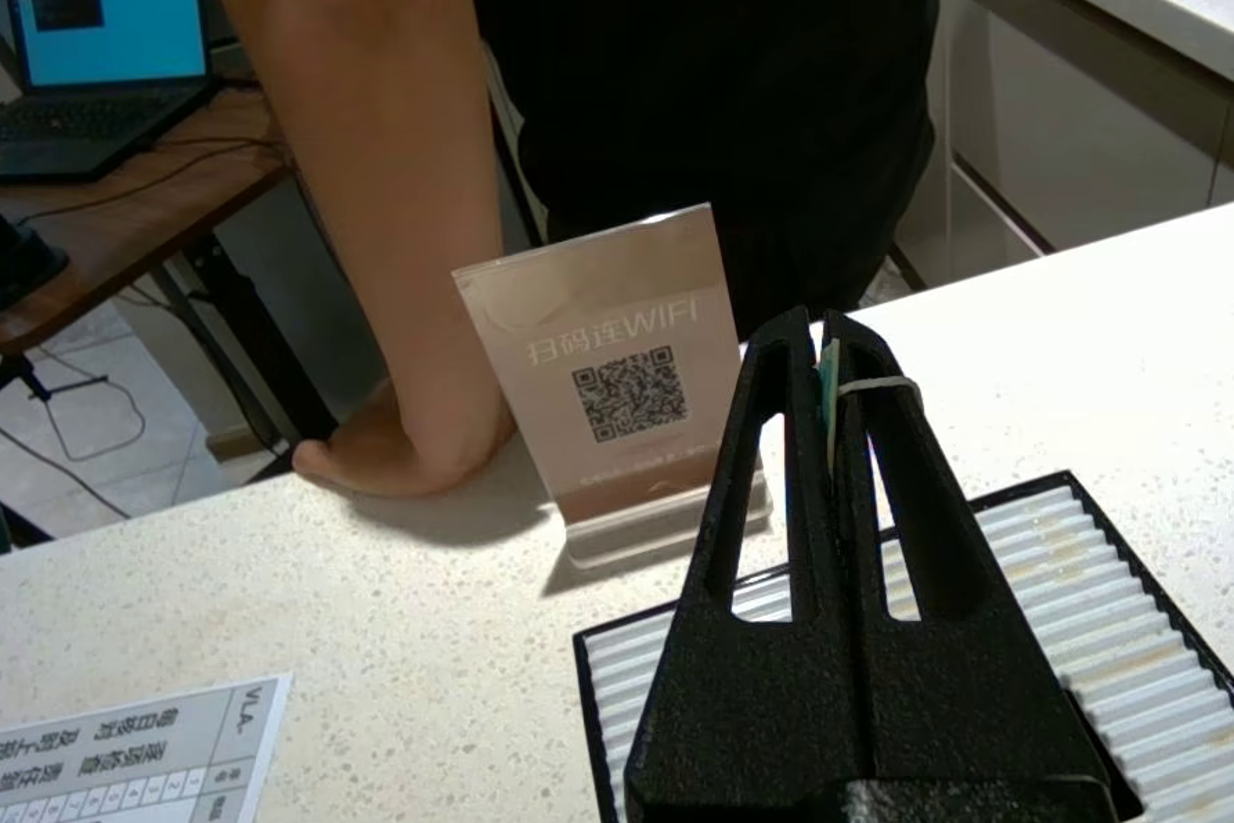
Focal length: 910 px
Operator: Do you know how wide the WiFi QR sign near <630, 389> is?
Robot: roughly 0.044m
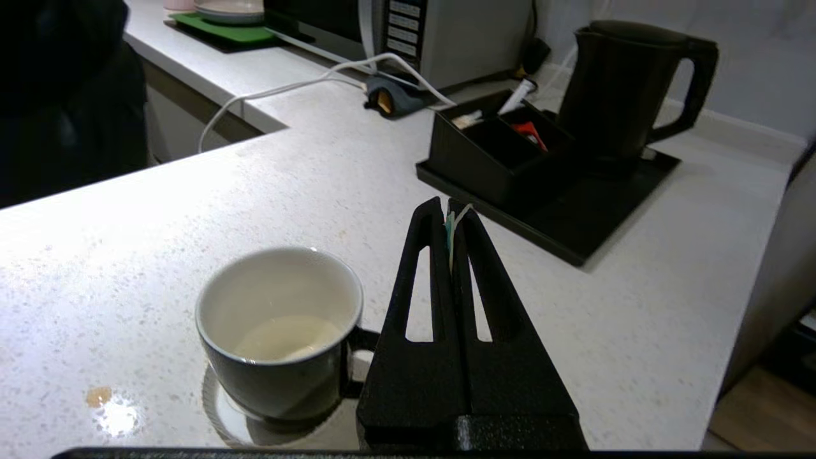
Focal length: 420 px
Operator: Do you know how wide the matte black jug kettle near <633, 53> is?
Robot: roughly 0.176m
